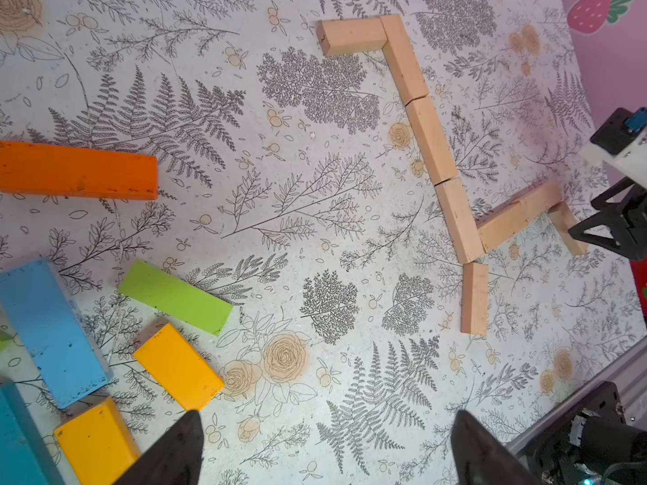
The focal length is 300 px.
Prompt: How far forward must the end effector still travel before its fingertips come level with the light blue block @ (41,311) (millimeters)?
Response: 89 millimeters

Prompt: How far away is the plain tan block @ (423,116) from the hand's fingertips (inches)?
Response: 12.6 inches

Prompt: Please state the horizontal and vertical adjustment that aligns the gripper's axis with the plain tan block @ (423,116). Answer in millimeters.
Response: Right 103 millimeters, up 63 millimeters

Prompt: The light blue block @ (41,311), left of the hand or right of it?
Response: Left

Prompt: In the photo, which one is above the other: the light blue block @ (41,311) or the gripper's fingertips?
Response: The light blue block @ (41,311)

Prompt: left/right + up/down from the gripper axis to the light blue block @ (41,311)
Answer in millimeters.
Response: Left 180 millimeters, down 27 millimeters

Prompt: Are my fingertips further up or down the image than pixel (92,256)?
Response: Down

